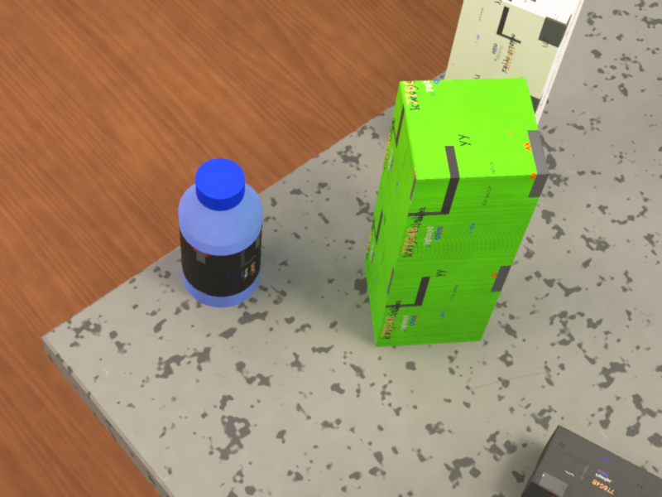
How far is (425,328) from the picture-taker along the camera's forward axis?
74.9 centimetres

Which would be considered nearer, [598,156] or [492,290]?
[492,290]

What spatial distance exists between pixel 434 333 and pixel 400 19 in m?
1.147

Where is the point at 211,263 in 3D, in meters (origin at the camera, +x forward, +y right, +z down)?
(0.725, -0.076, 0.010)

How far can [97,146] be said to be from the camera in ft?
5.414

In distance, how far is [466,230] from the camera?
64.9 cm

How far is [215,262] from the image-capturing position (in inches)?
28.47

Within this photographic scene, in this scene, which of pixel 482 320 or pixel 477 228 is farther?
pixel 482 320

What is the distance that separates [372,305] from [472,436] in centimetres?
10.9

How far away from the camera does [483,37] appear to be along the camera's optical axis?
2.342 feet

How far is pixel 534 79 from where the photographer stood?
0.723 metres

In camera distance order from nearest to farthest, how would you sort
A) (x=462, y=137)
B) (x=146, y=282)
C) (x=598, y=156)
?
(x=462, y=137)
(x=146, y=282)
(x=598, y=156)

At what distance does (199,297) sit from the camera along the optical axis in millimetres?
769

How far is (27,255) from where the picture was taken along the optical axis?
1.547 metres

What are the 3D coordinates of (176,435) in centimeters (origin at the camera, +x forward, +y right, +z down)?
(72.4, -9.8, 11.8)

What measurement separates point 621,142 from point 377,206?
0.809ft

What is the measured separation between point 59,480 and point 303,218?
28.24 inches
